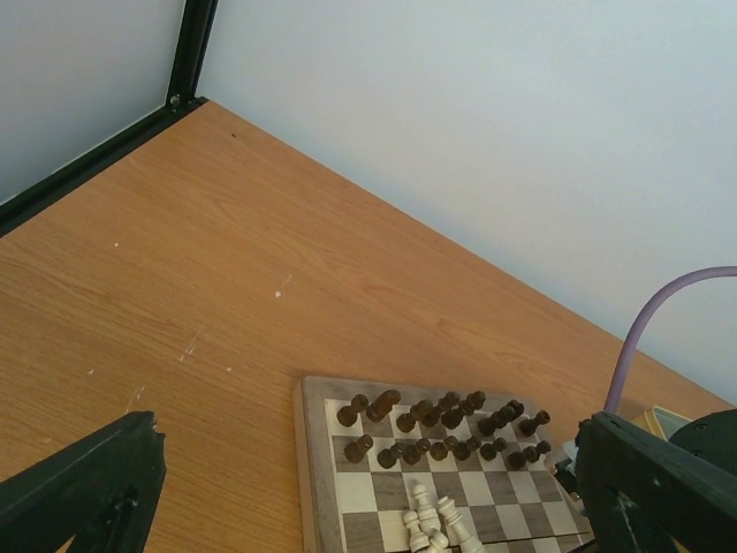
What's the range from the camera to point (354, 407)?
369 mm
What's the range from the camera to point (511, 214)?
708 mm
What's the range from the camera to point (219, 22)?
616 mm
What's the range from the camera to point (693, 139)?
588 mm
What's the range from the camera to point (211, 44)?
636 mm
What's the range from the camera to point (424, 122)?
645 mm
